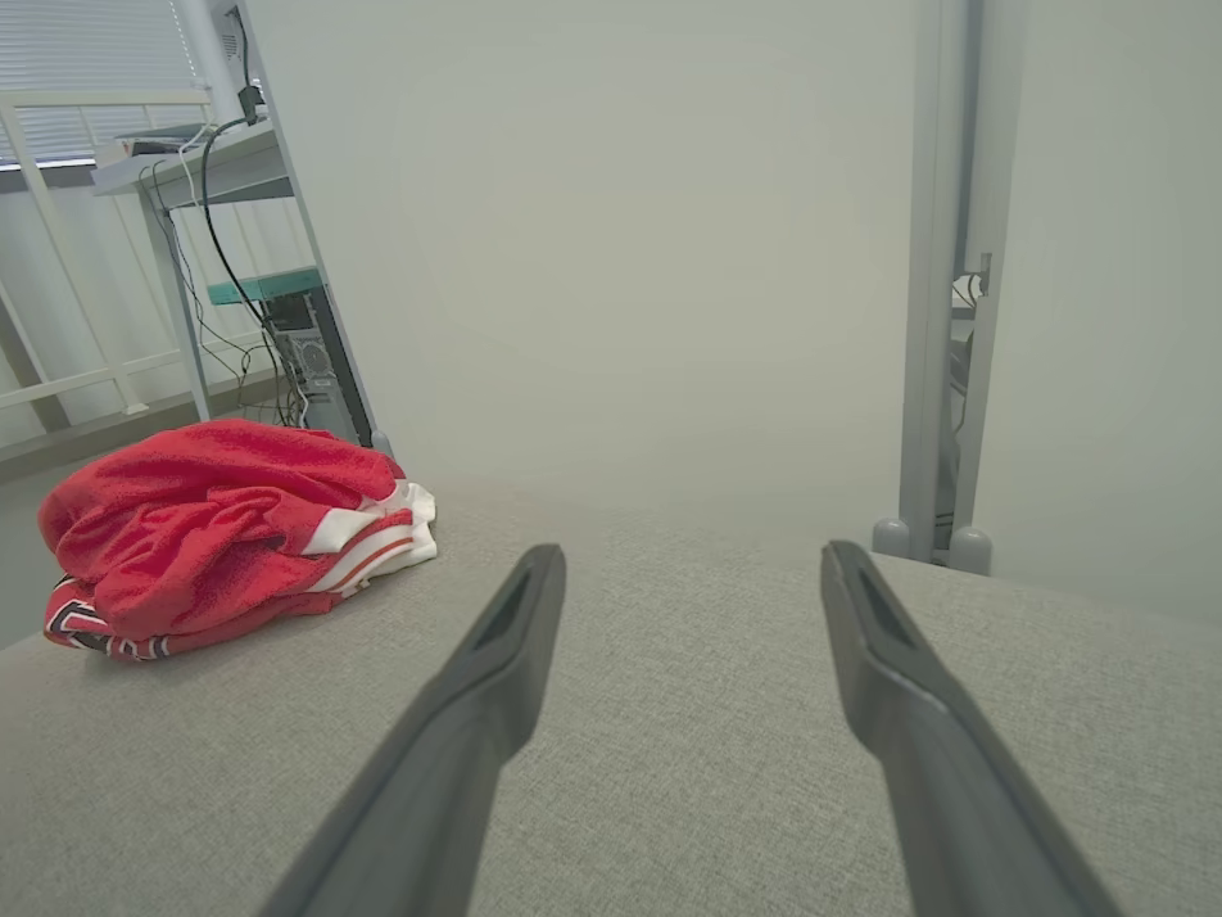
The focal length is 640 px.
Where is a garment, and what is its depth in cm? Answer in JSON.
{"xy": [229, 523], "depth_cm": 33.8}
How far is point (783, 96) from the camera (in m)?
0.551
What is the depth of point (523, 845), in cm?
20.9
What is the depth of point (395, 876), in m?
0.055
